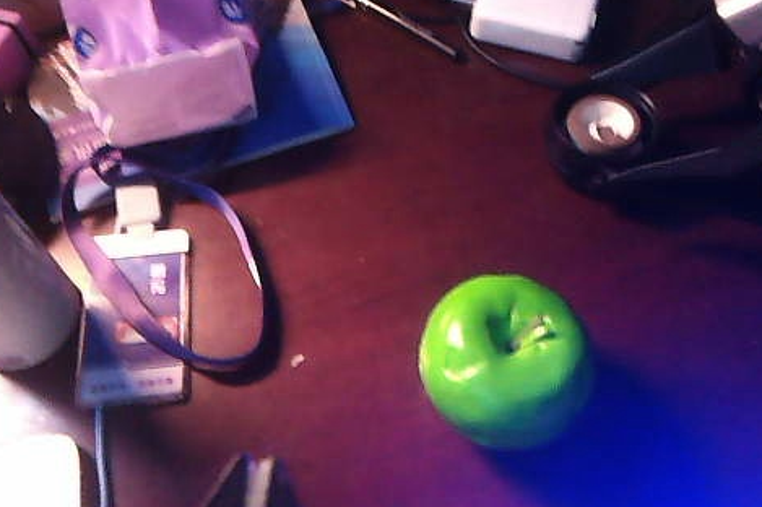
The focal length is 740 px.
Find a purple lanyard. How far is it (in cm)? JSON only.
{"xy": [108, 160], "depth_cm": 48.0}
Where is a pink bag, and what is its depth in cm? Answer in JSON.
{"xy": [155, 10], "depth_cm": 44.4}
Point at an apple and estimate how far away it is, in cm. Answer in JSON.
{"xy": [504, 351], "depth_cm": 33.6}
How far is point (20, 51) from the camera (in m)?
0.53
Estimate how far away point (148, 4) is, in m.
0.44
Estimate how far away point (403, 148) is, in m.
0.49
